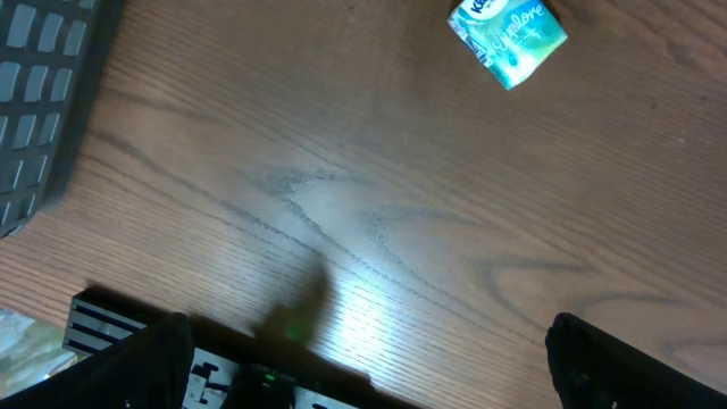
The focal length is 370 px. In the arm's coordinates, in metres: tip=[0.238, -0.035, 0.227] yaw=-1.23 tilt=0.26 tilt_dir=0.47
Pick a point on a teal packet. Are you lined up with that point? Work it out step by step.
Teal packet: pixel (511, 32)
Where the gripper would land: (373, 189)
Error right in the image ≈ 0.099 m
Error up in the image ≈ 0.125 m
Image right, in the arm's axes = (cos(yaw), sin(yaw)) = (cos(-1.23), sin(-1.23)) = (0.334, -0.942)
Image up, in the arm's axes = (-sin(yaw), cos(yaw)) = (0.942, 0.334)
Move = error right * image right + error up * image up = 0.099 * (0.334, -0.942) + 0.125 * (0.942, 0.334) = (0.151, -0.052) m
Target = tip + move = (0.238, -0.035) + (0.151, -0.052) = (0.389, -0.087) m
Distance to move = sqrt(0.151^2 + (-0.052)^2) = 0.160 m
Lined up (within 0.02 m)? 0.160 >= 0.02, so no
